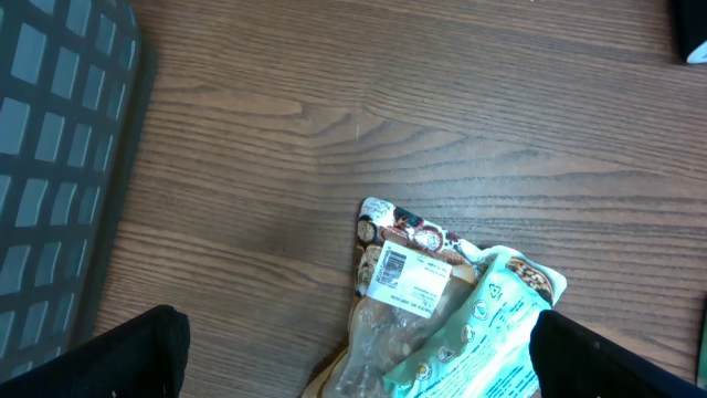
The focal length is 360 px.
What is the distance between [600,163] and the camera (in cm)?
27.2

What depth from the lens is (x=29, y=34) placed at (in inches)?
6.50

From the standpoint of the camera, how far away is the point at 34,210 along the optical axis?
0.190 m

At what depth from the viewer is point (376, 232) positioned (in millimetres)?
251

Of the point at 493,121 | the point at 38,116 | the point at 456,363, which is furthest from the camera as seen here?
the point at 493,121

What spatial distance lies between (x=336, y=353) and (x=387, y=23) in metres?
0.262

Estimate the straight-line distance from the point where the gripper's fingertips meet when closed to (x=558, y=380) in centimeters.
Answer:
5.1

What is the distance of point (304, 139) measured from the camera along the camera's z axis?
285 mm

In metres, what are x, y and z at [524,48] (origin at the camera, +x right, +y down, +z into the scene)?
(0.133, -0.120, 0.282)

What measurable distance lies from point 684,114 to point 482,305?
220 millimetres

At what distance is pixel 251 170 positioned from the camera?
0.936ft

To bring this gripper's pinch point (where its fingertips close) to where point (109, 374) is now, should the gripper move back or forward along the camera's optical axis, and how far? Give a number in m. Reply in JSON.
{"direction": "back", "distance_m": 0.026}

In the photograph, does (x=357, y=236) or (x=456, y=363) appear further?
(x=357, y=236)

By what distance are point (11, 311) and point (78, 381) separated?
18.6 cm

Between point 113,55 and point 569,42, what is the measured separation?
329 millimetres

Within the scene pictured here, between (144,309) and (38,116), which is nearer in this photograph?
(38,116)

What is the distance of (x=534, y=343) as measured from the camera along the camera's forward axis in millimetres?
95

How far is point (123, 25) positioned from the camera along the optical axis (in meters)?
0.230

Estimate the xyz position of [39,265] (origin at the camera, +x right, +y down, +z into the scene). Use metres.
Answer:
(-0.179, 0.037, 0.201)

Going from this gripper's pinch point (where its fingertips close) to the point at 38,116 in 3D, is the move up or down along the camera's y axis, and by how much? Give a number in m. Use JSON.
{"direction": "up", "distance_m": 0.076}

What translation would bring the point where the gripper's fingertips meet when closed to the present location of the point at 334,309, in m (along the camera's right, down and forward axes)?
(-0.016, 0.050, 0.179)

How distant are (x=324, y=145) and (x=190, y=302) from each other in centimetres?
16.2

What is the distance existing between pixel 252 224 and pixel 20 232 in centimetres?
13.5

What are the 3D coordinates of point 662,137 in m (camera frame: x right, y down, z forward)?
(0.235, -0.048, 0.271)

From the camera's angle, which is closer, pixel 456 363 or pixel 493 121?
pixel 456 363

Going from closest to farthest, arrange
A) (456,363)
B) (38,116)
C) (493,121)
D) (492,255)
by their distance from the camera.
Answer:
(38,116), (456,363), (492,255), (493,121)

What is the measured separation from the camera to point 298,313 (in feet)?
0.905
